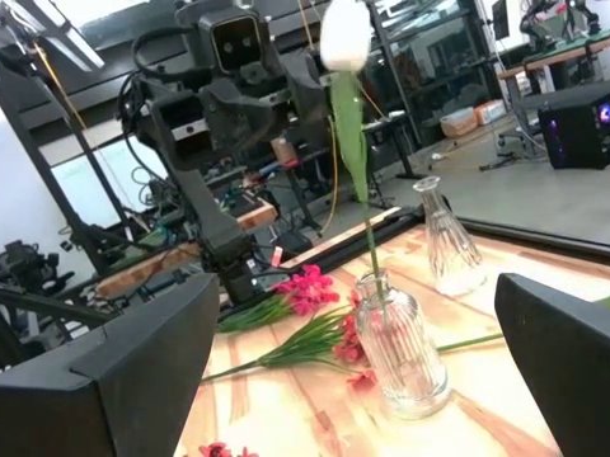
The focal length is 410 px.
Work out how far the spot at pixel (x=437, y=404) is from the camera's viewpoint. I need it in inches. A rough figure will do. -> It's 14 in away.
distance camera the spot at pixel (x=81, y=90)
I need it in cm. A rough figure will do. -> 425 cm, roughly.
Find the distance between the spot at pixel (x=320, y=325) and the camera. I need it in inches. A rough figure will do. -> Depth: 20 in.
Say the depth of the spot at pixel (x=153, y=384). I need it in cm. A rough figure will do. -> 8 cm, roughly.
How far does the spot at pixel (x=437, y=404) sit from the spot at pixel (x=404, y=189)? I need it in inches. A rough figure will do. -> Straight line: 165 in.
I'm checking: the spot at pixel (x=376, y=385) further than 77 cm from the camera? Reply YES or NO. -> NO
